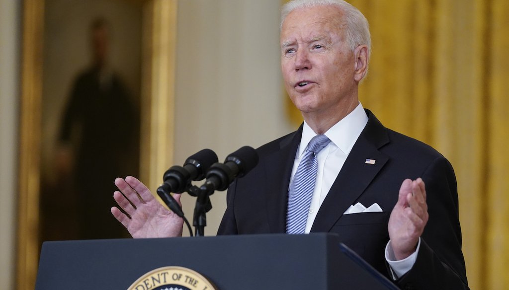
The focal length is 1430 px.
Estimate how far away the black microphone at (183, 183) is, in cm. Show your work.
Edges: (209, 148), (170, 209)
True size across the view ≈ 21.0 cm
Apparent size = √((209 - 170)² + (209 - 148)²) = 72 px
Depth = focal length · true size / apparent size = 1430 · 21.0 / 72 = 417.1 cm
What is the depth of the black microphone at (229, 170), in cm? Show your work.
Edges: (201, 191), (255, 149)
True size across the view ≈ 19.4 cm
Apparent size = √((255 - 201)² + (191 - 149)²) = 68 px
Depth = focal length · true size / apparent size = 1430 · 19.4 / 68 = 408.0 cm
